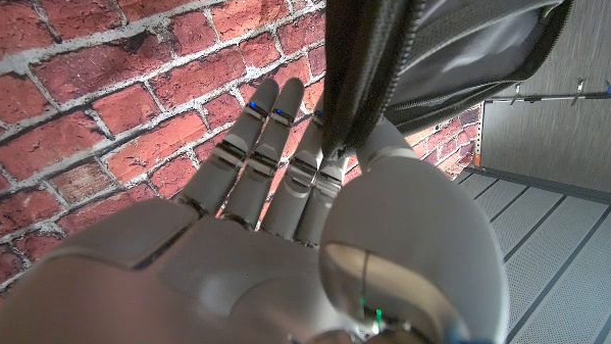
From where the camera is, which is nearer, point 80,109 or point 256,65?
point 80,109

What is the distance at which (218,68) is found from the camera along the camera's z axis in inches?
18.80

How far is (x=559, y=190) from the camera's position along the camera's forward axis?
1.717 m

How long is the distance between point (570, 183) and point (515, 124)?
0.522 m

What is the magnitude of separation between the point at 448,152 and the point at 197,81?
94.4 centimetres

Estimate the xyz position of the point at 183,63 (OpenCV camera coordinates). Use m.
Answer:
(-0.236, -0.192, 0.437)

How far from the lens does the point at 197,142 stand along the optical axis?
0.485m

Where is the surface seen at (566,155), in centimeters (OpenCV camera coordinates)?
(183.3, -10.5, 162.7)

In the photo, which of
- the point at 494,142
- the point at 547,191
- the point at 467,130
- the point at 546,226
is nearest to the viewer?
the point at 467,130

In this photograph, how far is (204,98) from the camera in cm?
47.5

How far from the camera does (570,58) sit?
144.2cm

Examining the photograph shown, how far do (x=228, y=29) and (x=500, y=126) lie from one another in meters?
2.256

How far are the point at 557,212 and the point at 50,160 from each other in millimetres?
2491

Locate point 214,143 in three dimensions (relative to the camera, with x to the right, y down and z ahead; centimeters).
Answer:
(-20.5, -5.9, 50.7)

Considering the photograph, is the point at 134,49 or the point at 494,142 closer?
the point at 134,49

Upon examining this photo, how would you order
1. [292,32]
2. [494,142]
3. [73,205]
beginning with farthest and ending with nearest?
1. [494,142]
2. [292,32]
3. [73,205]

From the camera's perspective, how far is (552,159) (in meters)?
1.703

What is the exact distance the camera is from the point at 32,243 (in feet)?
1.367

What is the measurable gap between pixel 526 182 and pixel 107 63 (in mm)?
2610

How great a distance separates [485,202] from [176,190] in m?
2.179

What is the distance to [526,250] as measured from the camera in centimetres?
140.9

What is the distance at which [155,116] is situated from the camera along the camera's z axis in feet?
1.403

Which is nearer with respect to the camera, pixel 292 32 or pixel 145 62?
pixel 145 62
